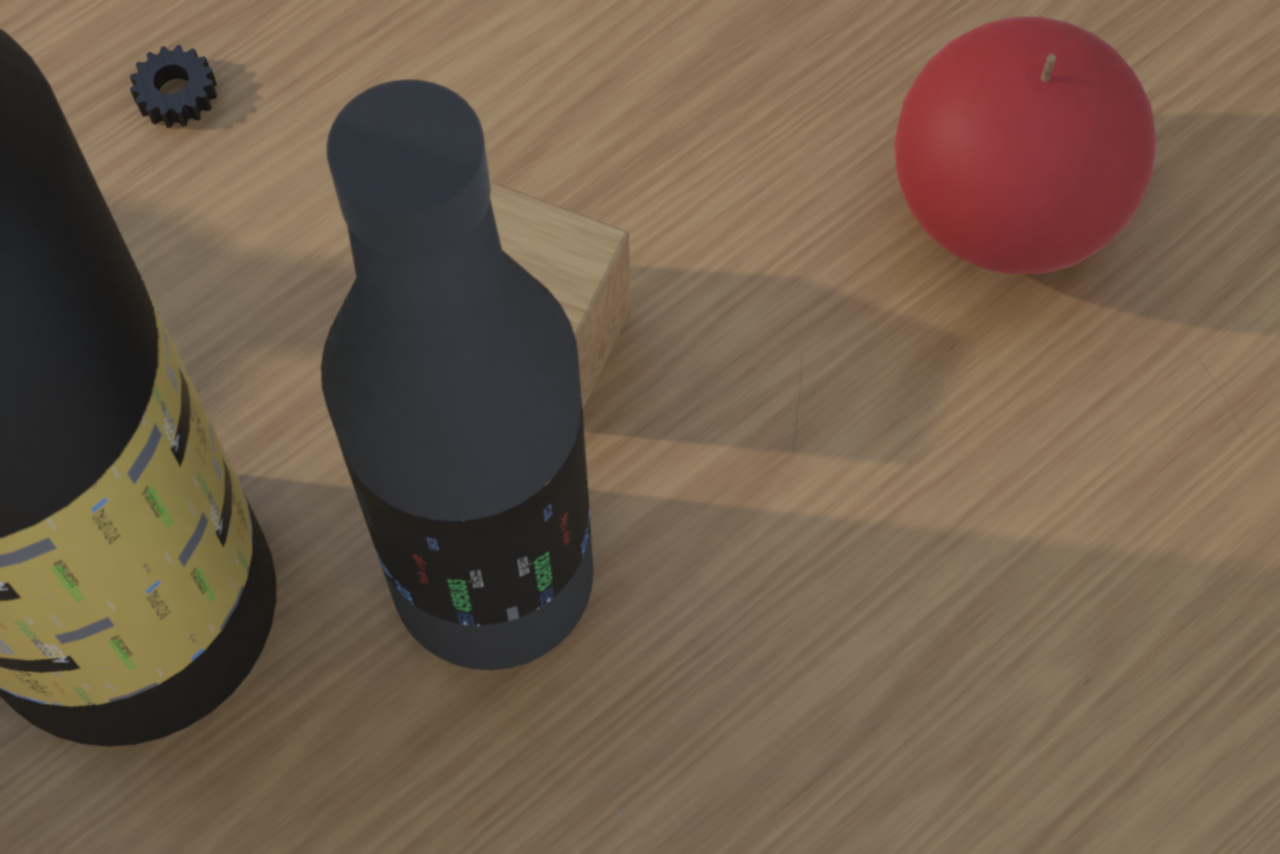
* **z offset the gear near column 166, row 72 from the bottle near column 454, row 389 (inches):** 9.0
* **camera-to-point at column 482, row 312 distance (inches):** 16.3
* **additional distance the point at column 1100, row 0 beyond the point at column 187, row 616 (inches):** 6.3
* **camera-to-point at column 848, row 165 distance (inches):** 25.4
